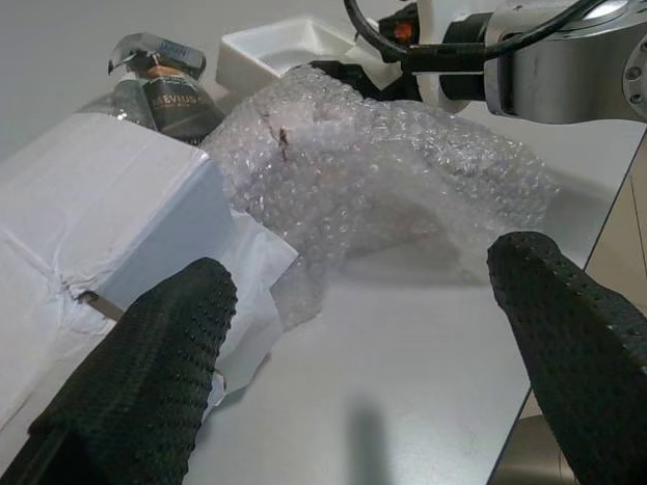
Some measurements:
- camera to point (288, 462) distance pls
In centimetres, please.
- around 16.5 centimetres
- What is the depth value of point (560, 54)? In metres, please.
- around 0.190 metres
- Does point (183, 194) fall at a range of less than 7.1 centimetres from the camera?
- nope
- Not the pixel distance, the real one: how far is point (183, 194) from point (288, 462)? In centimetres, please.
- around 11.1 centimetres
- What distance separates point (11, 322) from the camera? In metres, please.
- around 0.112 metres
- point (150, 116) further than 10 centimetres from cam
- yep
